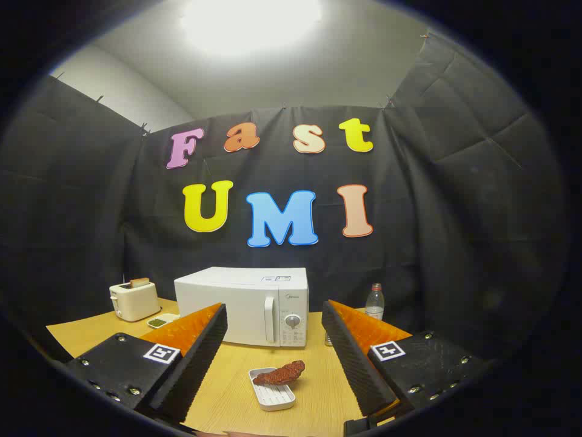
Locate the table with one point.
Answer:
(82, 333)

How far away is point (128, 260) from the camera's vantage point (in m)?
0.880

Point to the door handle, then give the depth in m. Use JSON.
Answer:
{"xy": [268, 319], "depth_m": 0.445}

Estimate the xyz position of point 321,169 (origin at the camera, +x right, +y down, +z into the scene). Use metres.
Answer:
(0.163, -0.297, 1.007)

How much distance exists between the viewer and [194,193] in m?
1.005

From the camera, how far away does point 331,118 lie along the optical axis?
3.541 ft

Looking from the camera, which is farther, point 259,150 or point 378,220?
point 259,150

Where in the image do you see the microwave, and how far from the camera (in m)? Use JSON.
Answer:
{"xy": [242, 306], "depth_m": 0.465}

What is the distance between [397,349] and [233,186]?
1041mm

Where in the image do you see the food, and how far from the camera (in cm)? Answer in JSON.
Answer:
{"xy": [280, 374], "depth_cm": 27.5}

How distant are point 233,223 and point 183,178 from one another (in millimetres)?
462

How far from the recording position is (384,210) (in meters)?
0.921

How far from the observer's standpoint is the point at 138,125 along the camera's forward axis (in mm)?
1020

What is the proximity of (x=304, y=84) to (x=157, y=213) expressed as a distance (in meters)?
2.237

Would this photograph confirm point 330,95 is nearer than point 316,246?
No

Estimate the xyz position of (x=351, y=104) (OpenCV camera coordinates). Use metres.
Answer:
(0.447, -0.926, 1.148)

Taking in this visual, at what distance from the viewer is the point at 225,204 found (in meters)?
0.986

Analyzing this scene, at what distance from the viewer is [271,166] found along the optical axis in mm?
1019

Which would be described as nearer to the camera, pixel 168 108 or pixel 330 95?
pixel 168 108

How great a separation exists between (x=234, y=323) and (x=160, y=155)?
4.074 feet

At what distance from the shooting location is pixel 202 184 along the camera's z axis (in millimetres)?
1017
